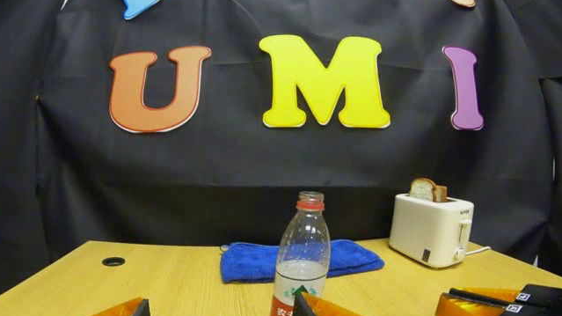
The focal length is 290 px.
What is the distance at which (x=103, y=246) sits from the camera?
576 mm

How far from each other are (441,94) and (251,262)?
2.385 feet

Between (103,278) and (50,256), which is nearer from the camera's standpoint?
(103,278)

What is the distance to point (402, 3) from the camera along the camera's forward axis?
0.741 metres

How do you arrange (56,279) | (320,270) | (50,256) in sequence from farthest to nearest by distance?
(50,256) > (56,279) > (320,270)

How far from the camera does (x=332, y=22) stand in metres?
0.725

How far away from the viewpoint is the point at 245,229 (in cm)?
66.5

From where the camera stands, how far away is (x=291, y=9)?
715 millimetres

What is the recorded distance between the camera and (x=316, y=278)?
26.4 cm

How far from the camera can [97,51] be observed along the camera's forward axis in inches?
26.08

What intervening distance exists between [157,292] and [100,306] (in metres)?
0.105

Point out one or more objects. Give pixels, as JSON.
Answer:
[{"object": "water bottle", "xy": [299, 268]}]

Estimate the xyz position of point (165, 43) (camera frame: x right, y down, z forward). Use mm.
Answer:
(-306, -381, 693)

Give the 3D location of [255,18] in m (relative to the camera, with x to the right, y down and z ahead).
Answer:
(-0.051, -0.448, 0.707)

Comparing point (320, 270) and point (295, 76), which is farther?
point (295, 76)

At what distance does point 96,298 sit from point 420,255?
63.9 centimetres

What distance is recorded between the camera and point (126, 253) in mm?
546

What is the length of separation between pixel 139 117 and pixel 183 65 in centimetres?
19.7
